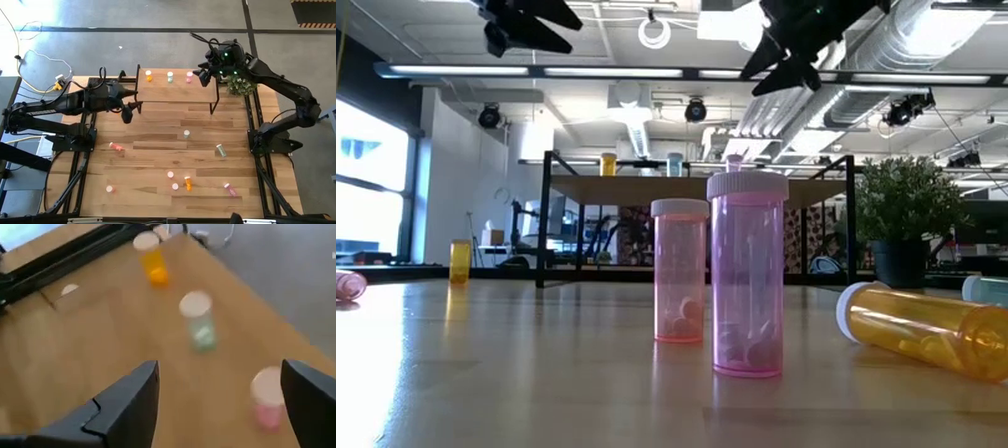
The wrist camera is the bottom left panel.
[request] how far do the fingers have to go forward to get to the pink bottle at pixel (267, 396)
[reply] 0.075 m
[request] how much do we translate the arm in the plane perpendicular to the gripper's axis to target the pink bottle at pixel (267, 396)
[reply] 0.036 m right / 0.062 m down
